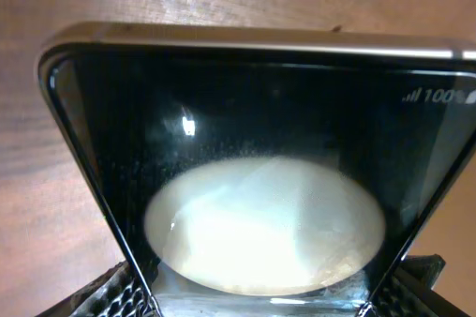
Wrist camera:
Question: How far is the phone from me, looking through this camera? Answer in millimetres.
Answer: 64

Question: Measure the sideways offset of the phone from the jaws. Answer in millimetres. Count right as positive.
Answer: +3

Question: In the wrist camera, up or down from the end effector centerline, how far is the phone? Answer in millimetres. Count up as positive.
Answer: +48

